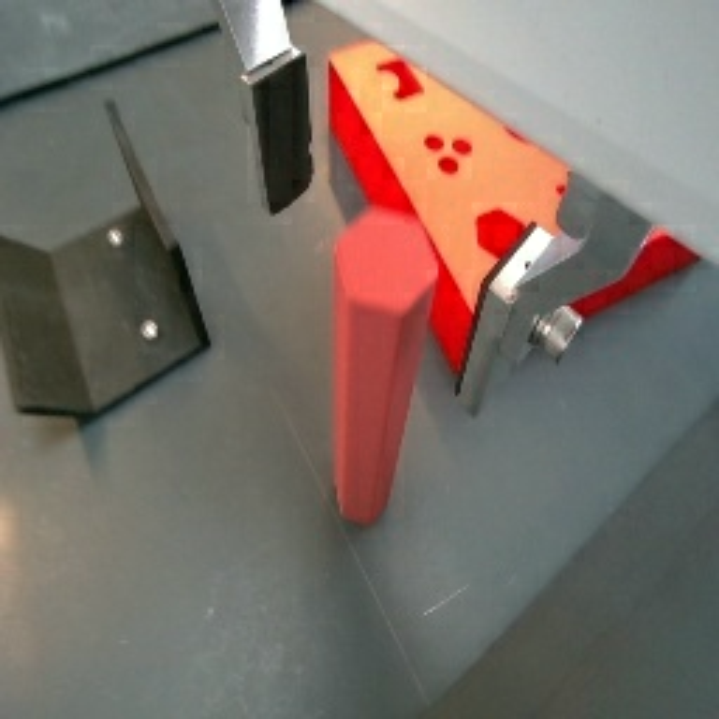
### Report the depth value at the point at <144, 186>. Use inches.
Roughly 11.1 inches.

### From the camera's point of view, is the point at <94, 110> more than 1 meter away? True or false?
False.

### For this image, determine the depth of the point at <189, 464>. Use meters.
Roughly 0.265 meters.

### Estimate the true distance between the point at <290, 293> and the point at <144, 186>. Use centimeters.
Roughly 10.9 centimeters.

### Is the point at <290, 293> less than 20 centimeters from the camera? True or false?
False.

